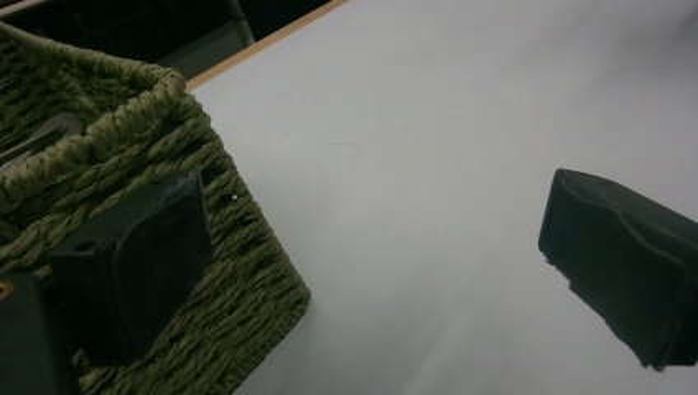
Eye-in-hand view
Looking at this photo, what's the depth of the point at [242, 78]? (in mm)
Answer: 421 mm
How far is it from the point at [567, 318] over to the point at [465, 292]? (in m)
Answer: 0.041 m
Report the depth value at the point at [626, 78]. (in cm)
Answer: 25.3 cm
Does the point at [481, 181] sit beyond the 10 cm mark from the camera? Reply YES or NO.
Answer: YES
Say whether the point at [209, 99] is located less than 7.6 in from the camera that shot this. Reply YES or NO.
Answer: NO
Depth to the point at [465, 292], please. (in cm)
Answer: 16.4 cm
